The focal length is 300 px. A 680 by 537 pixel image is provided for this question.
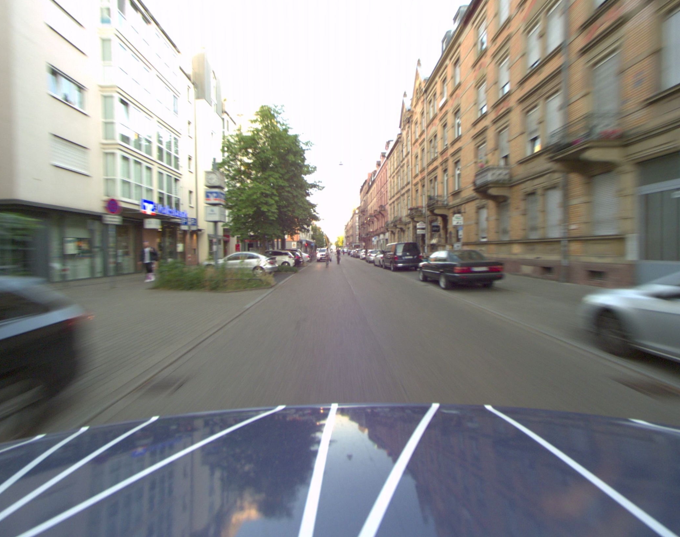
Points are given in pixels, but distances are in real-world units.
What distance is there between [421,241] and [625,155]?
67.9ft

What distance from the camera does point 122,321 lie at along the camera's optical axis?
22.6 ft

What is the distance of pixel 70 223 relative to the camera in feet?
42.0

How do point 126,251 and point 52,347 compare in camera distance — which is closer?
point 52,347

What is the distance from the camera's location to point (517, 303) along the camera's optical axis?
28.2 ft

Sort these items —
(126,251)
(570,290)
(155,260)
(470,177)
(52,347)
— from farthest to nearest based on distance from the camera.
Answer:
1. (470,177)
2. (126,251)
3. (155,260)
4. (570,290)
5. (52,347)

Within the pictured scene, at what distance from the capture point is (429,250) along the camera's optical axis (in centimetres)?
2713

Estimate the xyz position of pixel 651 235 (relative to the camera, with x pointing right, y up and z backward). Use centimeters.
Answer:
(913, 99, -887)

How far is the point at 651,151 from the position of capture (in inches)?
317

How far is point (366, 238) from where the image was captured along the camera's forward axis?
3109 inches

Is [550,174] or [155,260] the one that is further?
[155,260]

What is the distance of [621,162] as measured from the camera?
8852mm

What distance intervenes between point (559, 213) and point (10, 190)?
66.7ft

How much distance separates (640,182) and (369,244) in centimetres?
6471

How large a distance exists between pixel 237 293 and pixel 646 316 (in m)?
10.5

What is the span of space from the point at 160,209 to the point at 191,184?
25.5ft

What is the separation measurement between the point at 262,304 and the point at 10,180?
10.1m

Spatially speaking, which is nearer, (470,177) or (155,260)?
(155,260)

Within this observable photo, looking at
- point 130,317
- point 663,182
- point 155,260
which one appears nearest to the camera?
point 130,317

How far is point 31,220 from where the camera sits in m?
10.9

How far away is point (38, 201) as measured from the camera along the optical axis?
1114 centimetres

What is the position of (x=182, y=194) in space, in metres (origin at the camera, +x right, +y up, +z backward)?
(-11.74, 5.53, -21.86)

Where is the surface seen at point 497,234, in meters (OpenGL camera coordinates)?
(8.34, 1.80, -15.89)
